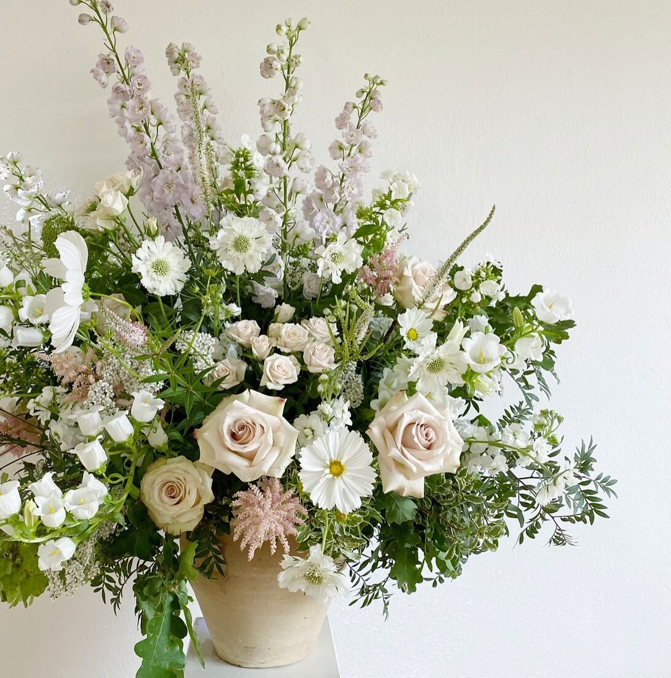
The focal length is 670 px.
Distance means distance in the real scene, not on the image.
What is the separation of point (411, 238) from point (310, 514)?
57 cm

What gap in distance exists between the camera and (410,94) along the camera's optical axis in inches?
45.5

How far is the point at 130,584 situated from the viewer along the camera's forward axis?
1.14 metres

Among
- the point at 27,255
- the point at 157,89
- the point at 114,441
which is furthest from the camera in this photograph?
the point at 157,89

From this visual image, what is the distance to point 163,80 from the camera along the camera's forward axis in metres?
1.11

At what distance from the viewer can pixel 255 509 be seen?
0.67 metres

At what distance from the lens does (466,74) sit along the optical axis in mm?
1162

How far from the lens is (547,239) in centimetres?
119

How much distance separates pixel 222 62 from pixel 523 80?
52 cm

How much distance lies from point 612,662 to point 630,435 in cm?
44

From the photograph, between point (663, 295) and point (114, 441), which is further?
point (663, 295)

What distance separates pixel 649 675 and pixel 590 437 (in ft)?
1.78

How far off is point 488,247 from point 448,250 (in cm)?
8

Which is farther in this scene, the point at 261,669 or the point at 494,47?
the point at 494,47

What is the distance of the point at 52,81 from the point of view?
3.60 ft

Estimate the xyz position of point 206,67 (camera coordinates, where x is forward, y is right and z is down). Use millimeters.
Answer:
(1110, -214, -451)

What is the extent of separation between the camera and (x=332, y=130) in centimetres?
115

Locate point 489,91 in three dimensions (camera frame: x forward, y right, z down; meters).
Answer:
(1.17, 0.27, -0.43)

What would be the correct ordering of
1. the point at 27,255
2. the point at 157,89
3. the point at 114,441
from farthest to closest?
the point at 157,89
the point at 27,255
the point at 114,441

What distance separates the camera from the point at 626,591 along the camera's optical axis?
126 cm

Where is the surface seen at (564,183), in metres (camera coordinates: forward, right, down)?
(1.19, 0.41, -0.28)

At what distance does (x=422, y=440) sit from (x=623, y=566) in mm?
788

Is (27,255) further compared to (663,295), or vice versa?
(663,295)
